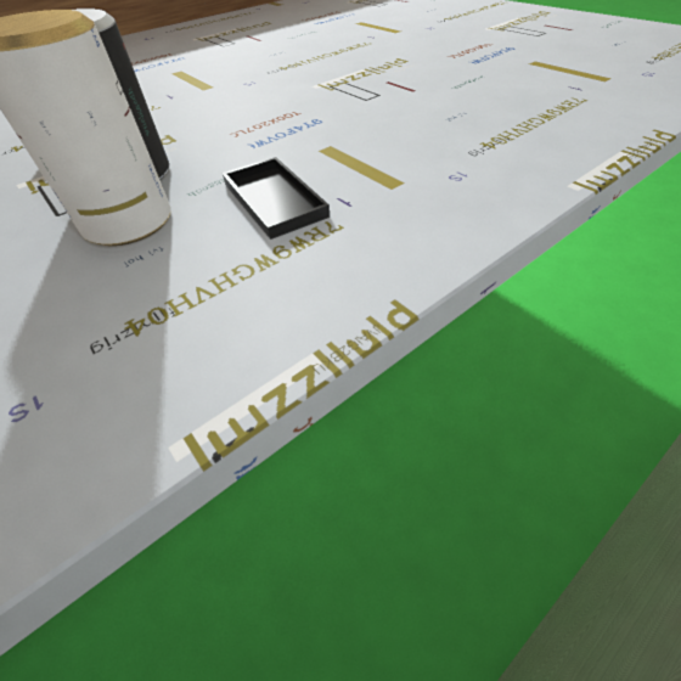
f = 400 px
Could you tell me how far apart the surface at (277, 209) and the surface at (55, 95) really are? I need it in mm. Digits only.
141
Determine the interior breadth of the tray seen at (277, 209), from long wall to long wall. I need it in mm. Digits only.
44
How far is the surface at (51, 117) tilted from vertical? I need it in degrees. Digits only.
0
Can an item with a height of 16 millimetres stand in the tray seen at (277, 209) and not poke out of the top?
no
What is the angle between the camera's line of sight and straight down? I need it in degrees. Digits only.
40
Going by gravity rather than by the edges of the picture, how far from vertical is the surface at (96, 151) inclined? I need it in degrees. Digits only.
0
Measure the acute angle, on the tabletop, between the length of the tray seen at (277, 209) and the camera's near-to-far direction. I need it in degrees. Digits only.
27
